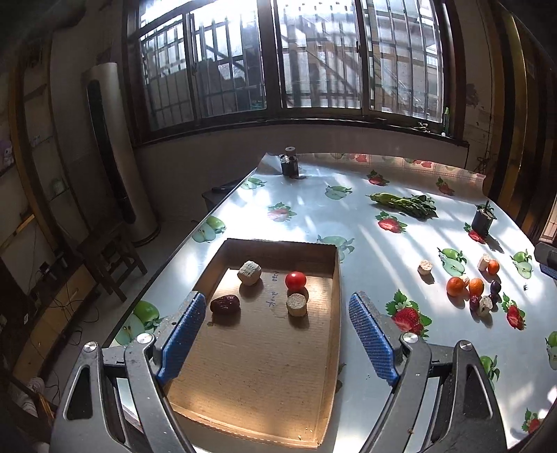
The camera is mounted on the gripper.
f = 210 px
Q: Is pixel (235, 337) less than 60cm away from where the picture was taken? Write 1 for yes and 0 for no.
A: 1
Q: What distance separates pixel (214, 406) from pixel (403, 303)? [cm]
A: 30.3cm
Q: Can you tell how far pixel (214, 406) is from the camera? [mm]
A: 184mm
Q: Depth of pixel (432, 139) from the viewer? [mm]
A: 1005mm
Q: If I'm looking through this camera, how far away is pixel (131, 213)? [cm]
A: 155.7cm
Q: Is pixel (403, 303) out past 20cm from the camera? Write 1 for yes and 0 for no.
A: 1
